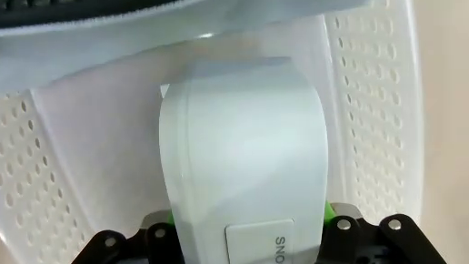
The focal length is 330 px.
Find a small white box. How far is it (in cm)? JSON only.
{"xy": [245, 138], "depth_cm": 8.5}
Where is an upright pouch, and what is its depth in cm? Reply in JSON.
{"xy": [160, 2], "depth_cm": 8.4}
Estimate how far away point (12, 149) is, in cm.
14.4
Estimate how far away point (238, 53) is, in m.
0.195
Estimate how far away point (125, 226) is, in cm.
21.2
